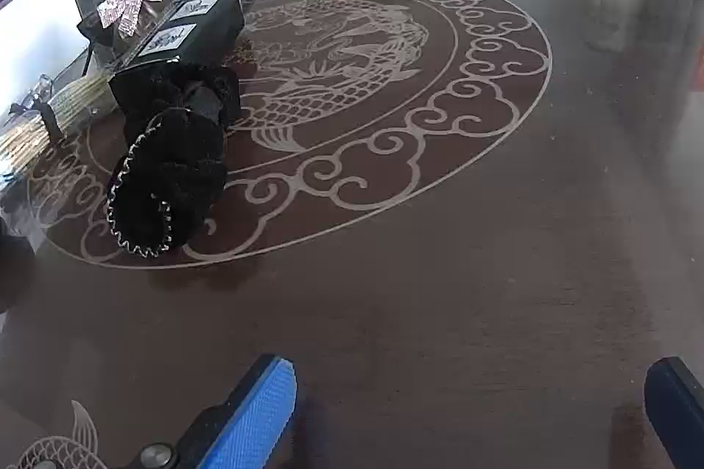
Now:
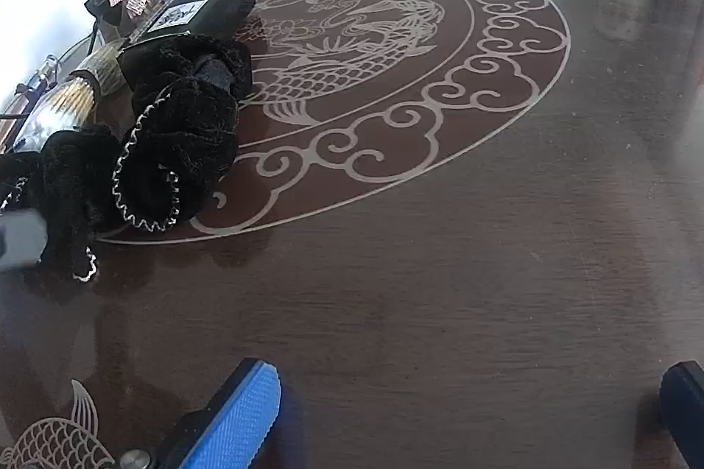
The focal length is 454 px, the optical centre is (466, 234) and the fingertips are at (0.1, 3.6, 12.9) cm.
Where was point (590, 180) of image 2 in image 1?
[569, 204]
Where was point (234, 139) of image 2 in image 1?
[223, 167]
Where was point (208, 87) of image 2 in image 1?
[197, 118]
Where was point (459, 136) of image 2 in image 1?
[441, 162]
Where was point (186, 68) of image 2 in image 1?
[176, 96]
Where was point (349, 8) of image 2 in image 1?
[335, 31]
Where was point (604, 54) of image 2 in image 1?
[585, 75]
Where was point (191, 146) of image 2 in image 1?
[182, 177]
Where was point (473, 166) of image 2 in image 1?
[455, 190]
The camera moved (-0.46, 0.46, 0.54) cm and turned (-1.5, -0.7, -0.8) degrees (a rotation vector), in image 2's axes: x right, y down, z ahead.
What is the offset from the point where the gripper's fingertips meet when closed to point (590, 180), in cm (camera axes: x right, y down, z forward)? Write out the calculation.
Same point in image 1: (569, 204)
Lens distortion: too large to triangulate
Estimated depth ≈ 16.4 cm
Right of the camera = (x - centre x) · depth / focal length = (590 - 466) · 16.4 / 454 = 4.5 cm
Down from the camera = (y - centre y) · depth / focal length = (180 - 234) · 16.4 / 454 = -2.0 cm
Offset = (right, down, depth) - fingertips = (4.5, -2.0, 16.4) - (0.1, 3.6, 12.9) = (4.4, -5.6, 3.5) cm
Between the fingers? no
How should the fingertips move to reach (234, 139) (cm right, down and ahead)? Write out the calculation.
Same point in image 1: (223, 167)
Lens distortion: too large to triangulate
Estimated depth ≈ 14.5 cm
Right of the camera ≈ -8.3 cm
Down from the camera ≈ -3.4 cm
Offset = (right, down, depth) - fingertips = (-8.3, -3.4, 14.5) - (0.1, 3.6, 12.9) = (-8.4, -7.0, 1.6) cm
Between the fingers? no
